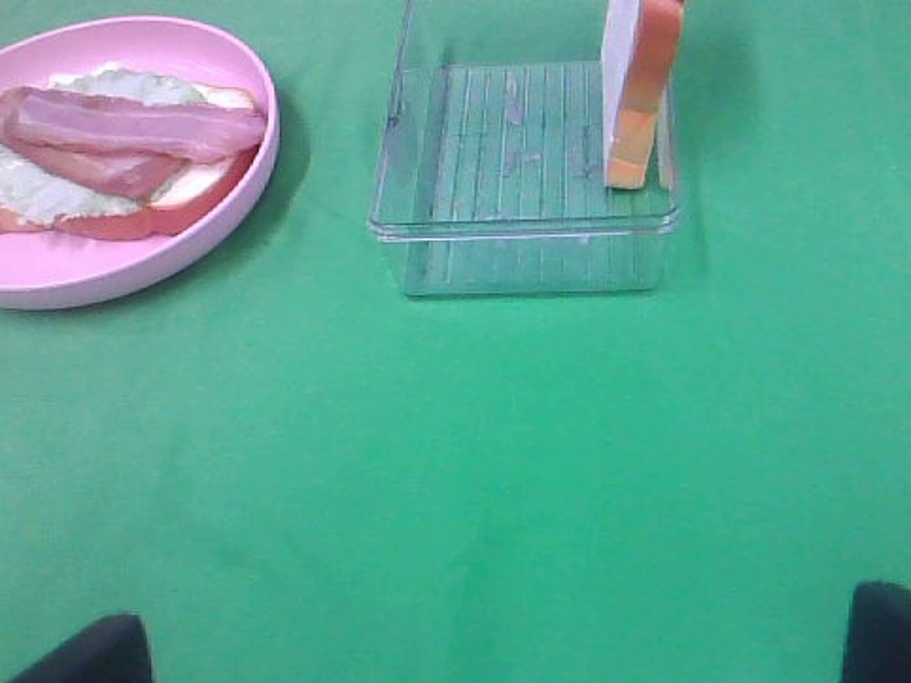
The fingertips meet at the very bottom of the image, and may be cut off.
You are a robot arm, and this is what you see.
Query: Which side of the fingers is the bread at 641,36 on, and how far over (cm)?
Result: 7.3 to the right
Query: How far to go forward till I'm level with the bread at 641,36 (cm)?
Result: 31.7
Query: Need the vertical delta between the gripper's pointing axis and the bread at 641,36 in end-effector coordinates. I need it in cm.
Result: 8.0 up
